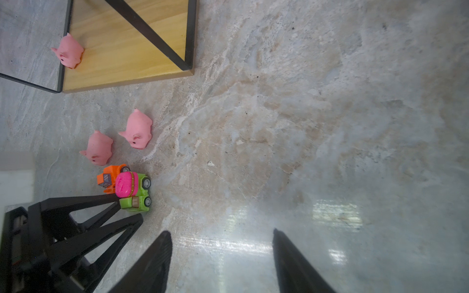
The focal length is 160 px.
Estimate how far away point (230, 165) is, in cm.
18.9
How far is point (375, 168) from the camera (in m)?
0.14
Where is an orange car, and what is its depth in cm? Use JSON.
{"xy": [106, 178], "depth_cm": 21.9}
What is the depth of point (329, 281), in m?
0.15
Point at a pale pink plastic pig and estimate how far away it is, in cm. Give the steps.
Location: (69, 52)
Opposite edges: (60, 60), (78, 43)
Apparent size = sqrt((78 - 60)^2 + (60 - 43)^2) = 25 px
Physical size: about 4.0 cm
Depth = focal length * physical size / apparent size = 160 * 4.0 / 25 = 25.6 cm
